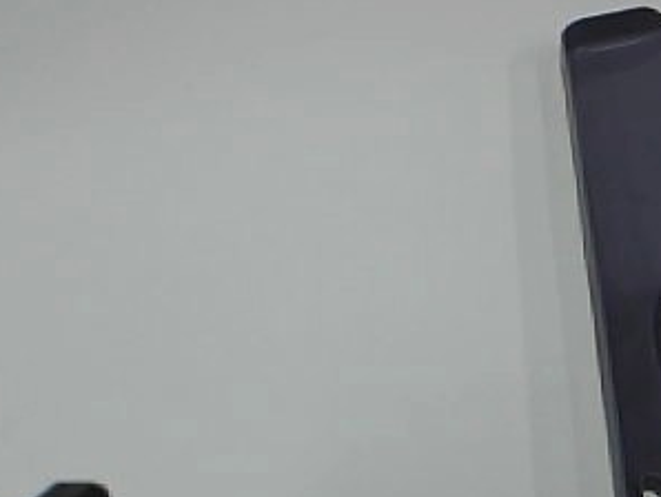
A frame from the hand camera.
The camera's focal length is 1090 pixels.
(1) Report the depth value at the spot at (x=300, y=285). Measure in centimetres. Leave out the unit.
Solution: 51
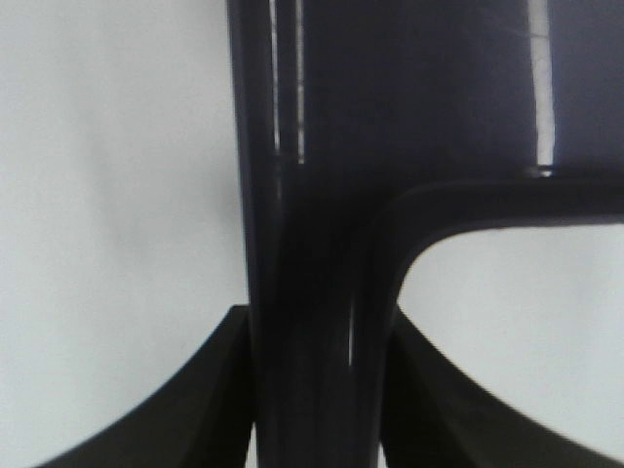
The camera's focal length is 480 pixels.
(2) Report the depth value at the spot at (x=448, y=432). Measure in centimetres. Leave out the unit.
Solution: 7
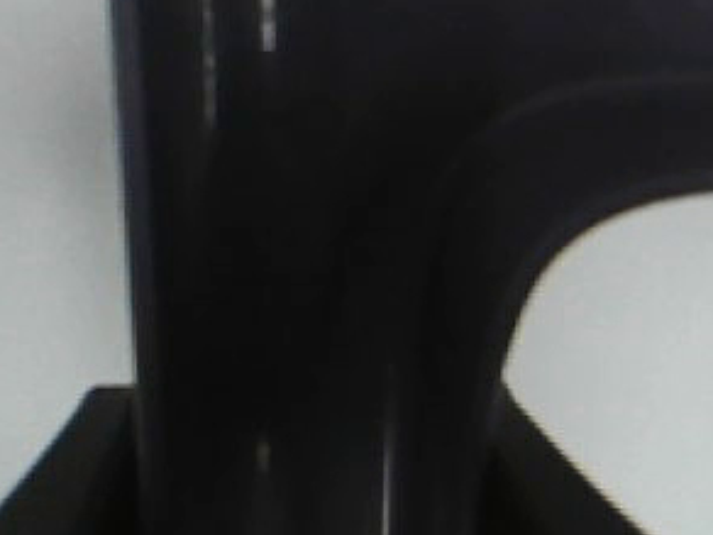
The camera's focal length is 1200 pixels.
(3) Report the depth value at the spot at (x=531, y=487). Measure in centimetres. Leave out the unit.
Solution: 10
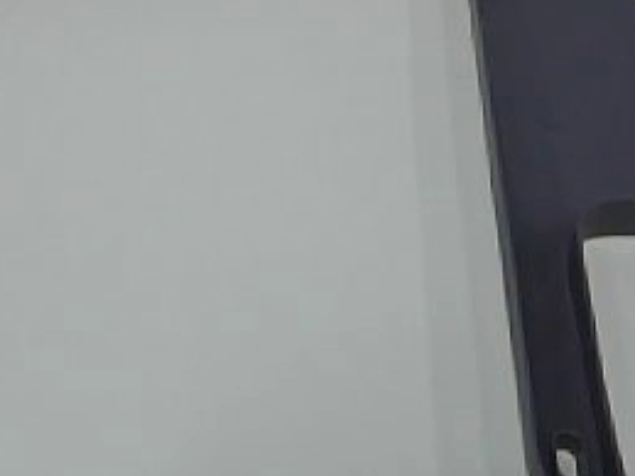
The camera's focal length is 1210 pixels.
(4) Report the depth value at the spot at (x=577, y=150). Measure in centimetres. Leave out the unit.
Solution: 53
